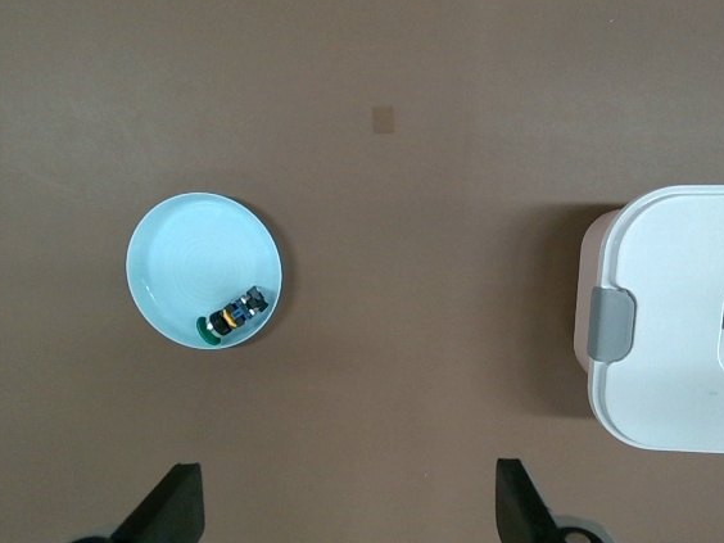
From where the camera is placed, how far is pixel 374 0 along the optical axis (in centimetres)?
54.5

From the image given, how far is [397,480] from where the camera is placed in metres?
0.623

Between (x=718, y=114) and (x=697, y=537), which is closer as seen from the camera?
(x=718, y=114)

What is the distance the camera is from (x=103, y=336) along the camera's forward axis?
0.633 m

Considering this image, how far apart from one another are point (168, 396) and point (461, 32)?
1.824 feet

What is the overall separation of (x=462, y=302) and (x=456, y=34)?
29.9 cm

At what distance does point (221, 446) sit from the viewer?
0.639 meters

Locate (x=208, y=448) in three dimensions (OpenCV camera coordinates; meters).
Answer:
(-0.197, 0.228, 0.642)

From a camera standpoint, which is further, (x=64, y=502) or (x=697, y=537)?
(x=64, y=502)

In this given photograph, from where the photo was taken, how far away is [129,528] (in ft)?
0.381

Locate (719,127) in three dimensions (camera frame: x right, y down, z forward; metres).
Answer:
(0.392, -0.158, 0.527)

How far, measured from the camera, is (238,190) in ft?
1.936

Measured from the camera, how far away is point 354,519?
637 mm

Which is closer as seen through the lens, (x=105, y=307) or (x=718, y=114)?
(x=718, y=114)

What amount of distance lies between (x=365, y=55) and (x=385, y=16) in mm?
47

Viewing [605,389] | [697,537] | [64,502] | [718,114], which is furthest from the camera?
[64,502]

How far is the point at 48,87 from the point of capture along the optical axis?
0.595 m

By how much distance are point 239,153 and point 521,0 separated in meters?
0.354

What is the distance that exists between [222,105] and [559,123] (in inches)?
14.95

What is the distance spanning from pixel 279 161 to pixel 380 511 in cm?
45.5

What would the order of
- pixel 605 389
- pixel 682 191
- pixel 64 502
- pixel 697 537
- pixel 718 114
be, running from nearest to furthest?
pixel 682 191, pixel 605 389, pixel 718 114, pixel 697 537, pixel 64 502

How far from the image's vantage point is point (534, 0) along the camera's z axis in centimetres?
52.9

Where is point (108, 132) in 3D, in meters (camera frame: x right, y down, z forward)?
(-0.296, -0.162, 0.596)
